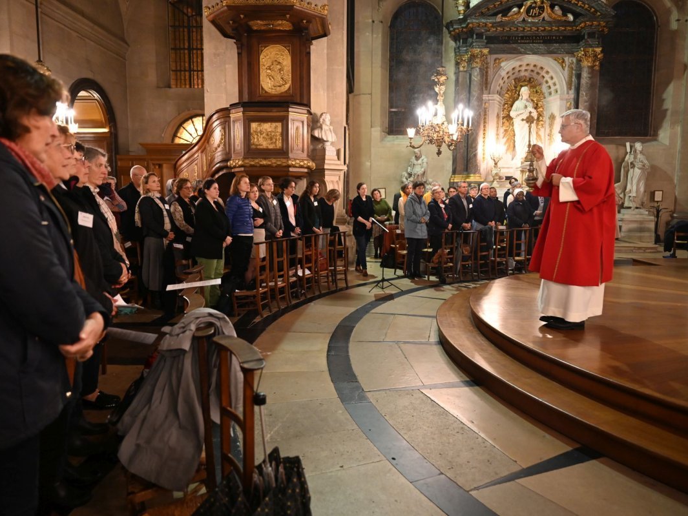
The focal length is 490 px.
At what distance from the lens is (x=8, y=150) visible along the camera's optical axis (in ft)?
4.07

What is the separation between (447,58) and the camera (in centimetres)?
1566

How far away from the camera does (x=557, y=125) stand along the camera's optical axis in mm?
14627

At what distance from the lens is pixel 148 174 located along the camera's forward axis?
5538 millimetres

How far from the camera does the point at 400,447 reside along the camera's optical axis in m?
2.67

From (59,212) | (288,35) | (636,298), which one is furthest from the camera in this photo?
(288,35)

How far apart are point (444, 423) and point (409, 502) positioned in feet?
2.79

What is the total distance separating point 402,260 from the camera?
30.7 ft

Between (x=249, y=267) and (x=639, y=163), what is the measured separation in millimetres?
14060

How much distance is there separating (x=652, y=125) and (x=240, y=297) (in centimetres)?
1542

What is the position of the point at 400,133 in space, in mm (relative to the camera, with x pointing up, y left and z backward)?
(4113, -1857, -16033)

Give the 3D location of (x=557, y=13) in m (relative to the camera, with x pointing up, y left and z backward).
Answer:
(7.31, -6.40, -14.47)

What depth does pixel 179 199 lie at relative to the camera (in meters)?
5.90

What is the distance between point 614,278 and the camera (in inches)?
253

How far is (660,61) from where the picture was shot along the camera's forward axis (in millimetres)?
15464

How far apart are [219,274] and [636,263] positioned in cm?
736

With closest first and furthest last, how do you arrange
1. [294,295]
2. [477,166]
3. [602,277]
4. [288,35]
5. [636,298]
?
[602,277], [636,298], [294,295], [288,35], [477,166]

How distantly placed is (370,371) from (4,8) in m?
10.8

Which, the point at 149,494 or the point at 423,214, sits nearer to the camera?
the point at 149,494

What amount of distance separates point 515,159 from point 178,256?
41.3 ft

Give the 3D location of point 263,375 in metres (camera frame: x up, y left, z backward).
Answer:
(-0.89, 0.60, -3.69)

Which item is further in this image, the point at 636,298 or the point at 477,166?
the point at 477,166

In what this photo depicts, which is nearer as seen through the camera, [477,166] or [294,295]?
[294,295]
